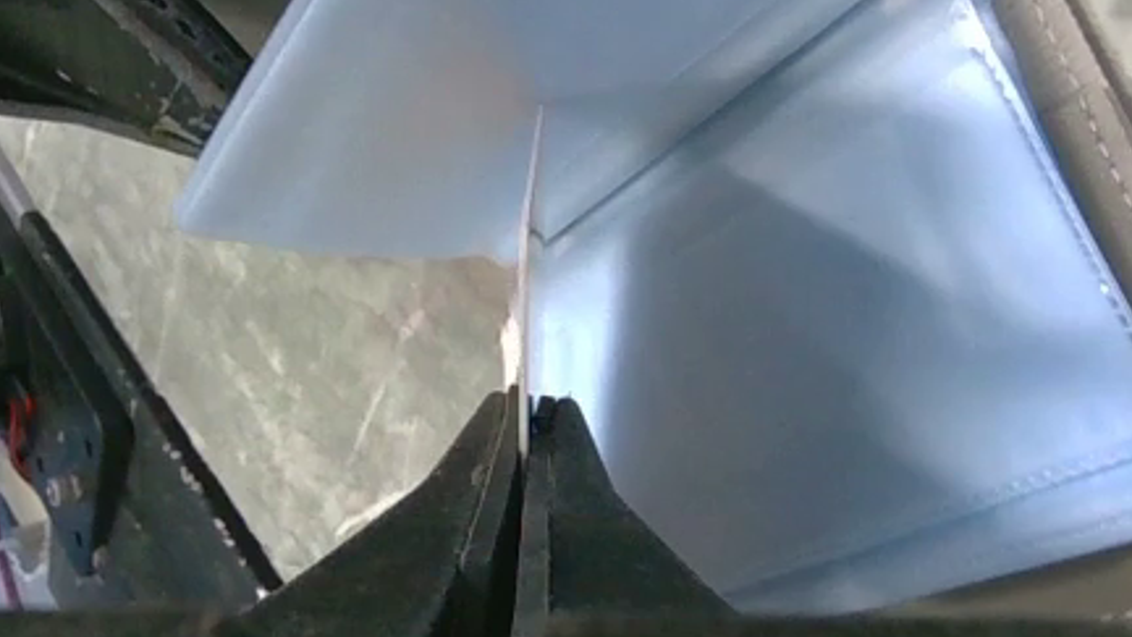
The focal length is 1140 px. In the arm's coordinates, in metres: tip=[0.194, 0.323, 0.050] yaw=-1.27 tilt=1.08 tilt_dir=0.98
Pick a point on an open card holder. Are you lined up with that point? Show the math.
Open card holder: at (753, 258)
Where the gripper would land, going straight down: (686, 390)
Error right in the image ~ 0.011 m
Error up in the image ~ 0.020 m
Image right, in the arm's axes = (cos(yaw), sin(yaw)) = (cos(-1.27), sin(-1.27)) = (0.296, -0.955)
Image up, in the arm's axes = (-sin(yaw), cos(yaw)) = (0.955, 0.296)
Move = error right * image right + error up * image up = 0.011 * (0.296, -0.955) + 0.020 * (0.955, 0.296) = (0.022, -0.005) m
New position = tip + move = (0.194, 0.323) + (0.022, -0.005) = (0.216, 0.318) m
Length of the move = sqrt(0.022**2 + (-0.005)**2) = 0.023 m
Lined up (within 0.02 m)? 0.023 >= 0.02, so no
